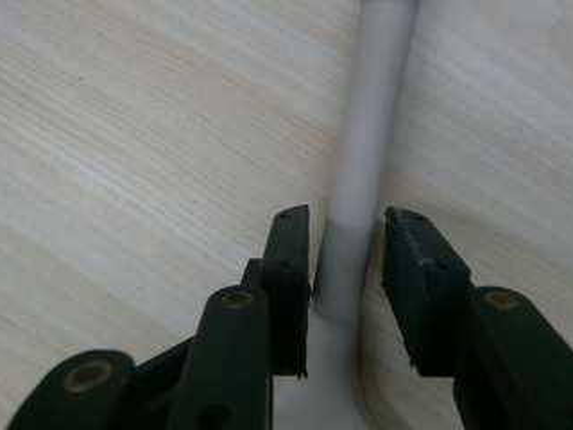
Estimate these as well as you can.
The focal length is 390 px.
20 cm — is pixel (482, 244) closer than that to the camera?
yes

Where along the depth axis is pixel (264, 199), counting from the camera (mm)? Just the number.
119

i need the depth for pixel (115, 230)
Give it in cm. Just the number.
13

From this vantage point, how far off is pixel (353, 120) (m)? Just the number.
0.09

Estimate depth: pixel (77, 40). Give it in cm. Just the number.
13

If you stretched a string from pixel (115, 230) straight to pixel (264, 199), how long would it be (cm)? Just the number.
5

